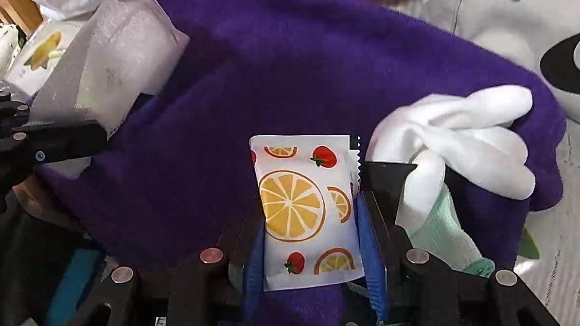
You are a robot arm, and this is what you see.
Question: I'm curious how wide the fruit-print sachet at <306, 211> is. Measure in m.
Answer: 0.035

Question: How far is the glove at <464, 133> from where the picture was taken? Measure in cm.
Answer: 12.7

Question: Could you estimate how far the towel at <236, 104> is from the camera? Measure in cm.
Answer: 19.3

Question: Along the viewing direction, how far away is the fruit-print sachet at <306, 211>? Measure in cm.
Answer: 10.6

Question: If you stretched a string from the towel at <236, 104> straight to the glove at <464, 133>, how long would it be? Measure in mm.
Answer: 139

